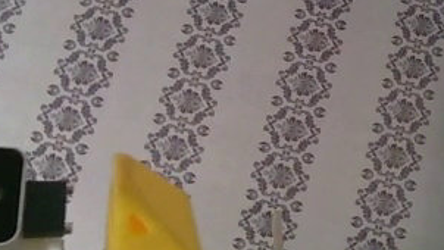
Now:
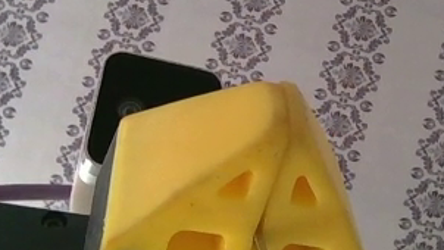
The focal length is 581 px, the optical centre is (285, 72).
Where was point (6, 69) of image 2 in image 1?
out of view
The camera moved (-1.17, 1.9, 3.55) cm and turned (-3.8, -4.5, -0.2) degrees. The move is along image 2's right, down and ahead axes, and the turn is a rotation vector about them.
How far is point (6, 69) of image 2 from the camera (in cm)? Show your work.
Match in image 1: out of view, so can't triangulate
Depth ≈ 68.6 cm
